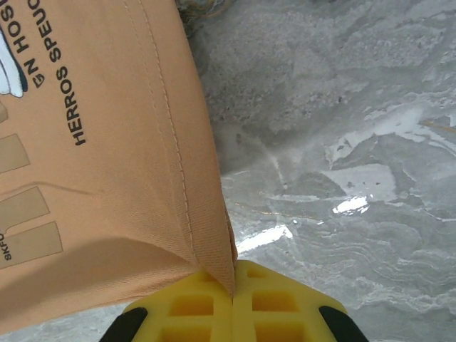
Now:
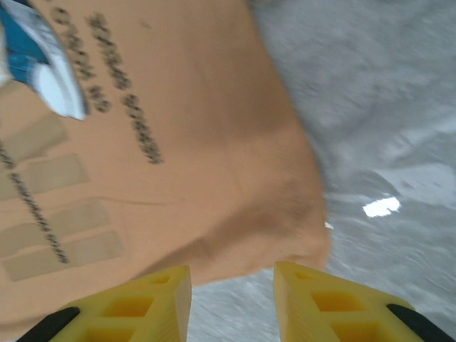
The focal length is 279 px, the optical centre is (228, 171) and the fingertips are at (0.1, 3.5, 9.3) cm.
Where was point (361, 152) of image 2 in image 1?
[308, 155]
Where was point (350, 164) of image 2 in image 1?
[298, 166]
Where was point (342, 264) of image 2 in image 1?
[296, 261]
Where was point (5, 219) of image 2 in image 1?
out of view
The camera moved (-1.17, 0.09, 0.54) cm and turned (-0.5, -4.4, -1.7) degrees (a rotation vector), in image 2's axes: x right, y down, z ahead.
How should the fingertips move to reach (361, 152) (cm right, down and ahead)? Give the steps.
Match in image 1: (308, 155)
Lens distortion: small
Corrected for the turn = (308, 155) rotated by (0.5, 4.4, 1.7) degrees = (332, 155)
Disparity in x = 332 − 361 = -29 px
Pixels from centre = 332 − 228 = 104 px
Depth = (focal length × move right − pixels from centre × move ahead) ÷ disparity = (279 × (-1.17) − 104 × 0.54) ÷ (-29) = (-326.43 − 56.16) ÷ (-29) = -382.59 ÷ (-29) = 13.2 cm
Right of the camera = (x − centre x) × depth ÷ focal length = (361 − 228) × 13.2 ÷ 279 = 6.3 cm
Down from the camera = (y − centre y) × depth ÷ focal length = (152 − 171) × 13.2 ÷ 279 = -0.9 cm
Offset = (right, down, depth) − fingertips = (6.3, -0.9, 13.2) − (0.1, 3.5, 9.3) = (6.2, -4.4, 3.9) cm
Between the fingers? no
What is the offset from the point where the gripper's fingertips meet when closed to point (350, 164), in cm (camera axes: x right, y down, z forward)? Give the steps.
Match in image 1: (298, 166)
Lens distortion: small
Corrected for the turn = (298, 166) rotated by (0.5, 4.4, 1.7) degrees = (321, 166)
Disparity in x = 321 − 350 = -29 px
Pixels from centre = 321 − 228 = 93 px
Depth = (focal length × move right − pixels from centre × move ahead) ÷ disparity = (279 × (-1.17) − 93 × 0.54) ÷ (-29) = (-326.43 − 50.22) ÷ (-29) = -376.65 ÷ (-29) = 13.0 cm
Right of the camera = (x − centre x) × depth ÷ focal length = (350 − 228) × 13.0 ÷ 279 = 5.7 cm
Down from the camera = (y − centre y) × depth ÷ focal length = (164 − 171) × 13.0 ÷ 279 = -0.3 cm
Offset = (right, down, depth) − fingertips = (5.7, -0.3, 13.0) − (0.1, 3.5, 9.3) = (5.6, -3.8, 3.7) cm
Between the fingers? no
